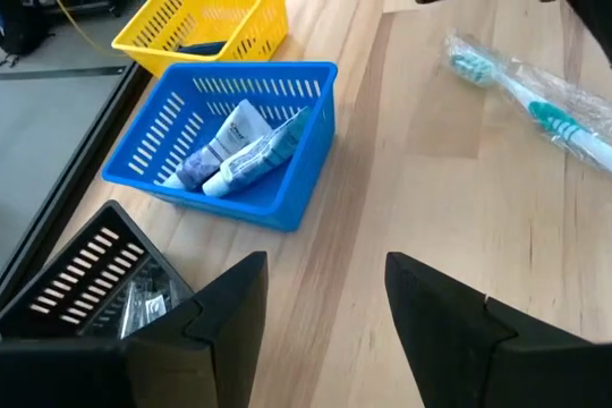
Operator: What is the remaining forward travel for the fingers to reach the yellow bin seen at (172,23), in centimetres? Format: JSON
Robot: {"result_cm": 33.9}
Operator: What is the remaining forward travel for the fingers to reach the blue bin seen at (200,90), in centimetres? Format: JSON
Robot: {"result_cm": 22.9}
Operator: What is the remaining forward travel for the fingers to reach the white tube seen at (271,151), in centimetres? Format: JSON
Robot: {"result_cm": 16.5}
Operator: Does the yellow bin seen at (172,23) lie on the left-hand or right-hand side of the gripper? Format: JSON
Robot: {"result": "left"}
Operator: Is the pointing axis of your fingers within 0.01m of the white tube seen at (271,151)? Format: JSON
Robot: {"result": false}
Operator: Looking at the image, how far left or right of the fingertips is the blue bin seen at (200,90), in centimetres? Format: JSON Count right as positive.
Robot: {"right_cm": -9.2}
